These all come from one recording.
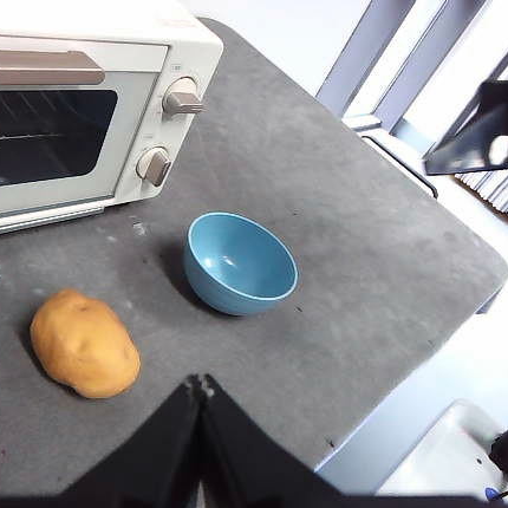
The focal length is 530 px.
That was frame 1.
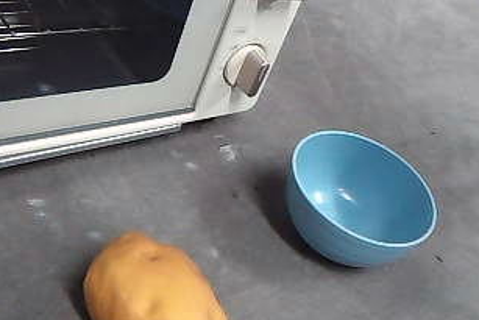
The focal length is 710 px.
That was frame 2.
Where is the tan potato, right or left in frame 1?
left
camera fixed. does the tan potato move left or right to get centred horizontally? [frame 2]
right
